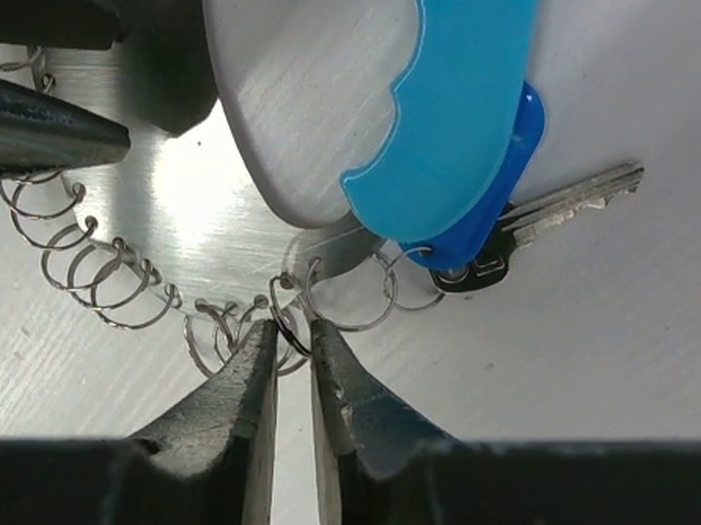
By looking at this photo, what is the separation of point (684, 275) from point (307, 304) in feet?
0.298

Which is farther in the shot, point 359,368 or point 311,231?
point 311,231

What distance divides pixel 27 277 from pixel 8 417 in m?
0.058

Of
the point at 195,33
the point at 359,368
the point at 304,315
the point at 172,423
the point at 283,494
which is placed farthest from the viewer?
the point at 283,494

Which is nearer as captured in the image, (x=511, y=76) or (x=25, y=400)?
(x=511, y=76)

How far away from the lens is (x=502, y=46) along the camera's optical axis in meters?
0.129

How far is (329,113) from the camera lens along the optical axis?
14.7 centimetres

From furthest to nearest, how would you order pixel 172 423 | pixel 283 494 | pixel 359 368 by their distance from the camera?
1. pixel 283 494
2. pixel 359 368
3. pixel 172 423

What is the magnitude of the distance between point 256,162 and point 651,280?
0.099 metres

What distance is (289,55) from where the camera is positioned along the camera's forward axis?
0.144 m

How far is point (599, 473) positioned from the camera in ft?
0.115

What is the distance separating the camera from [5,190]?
0.169m

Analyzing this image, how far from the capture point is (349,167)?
5.95 inches

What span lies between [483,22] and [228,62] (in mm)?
59

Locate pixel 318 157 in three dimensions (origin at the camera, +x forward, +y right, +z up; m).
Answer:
(0.152, -0.008, 0.026)

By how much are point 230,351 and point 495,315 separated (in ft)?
0.245

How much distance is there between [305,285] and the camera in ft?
0.535

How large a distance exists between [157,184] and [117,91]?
2.6 centimetres

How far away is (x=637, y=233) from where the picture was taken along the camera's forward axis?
0.480 feet

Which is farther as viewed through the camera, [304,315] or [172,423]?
[304,315]

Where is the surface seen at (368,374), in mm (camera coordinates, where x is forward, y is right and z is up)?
(107, 3, -19)

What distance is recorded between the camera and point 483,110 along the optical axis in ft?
0.439

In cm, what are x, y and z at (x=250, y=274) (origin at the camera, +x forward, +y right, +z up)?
(16.6, -2.7, -0.3)
